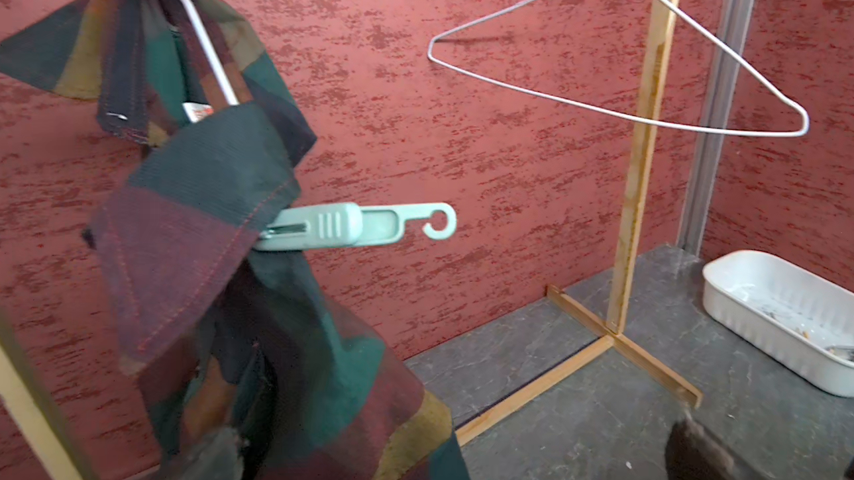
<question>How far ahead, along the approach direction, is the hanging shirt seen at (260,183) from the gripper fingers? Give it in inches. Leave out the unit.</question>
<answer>3.3</answer>
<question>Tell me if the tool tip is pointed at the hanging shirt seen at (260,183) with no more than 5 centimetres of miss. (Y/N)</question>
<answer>N</answer>
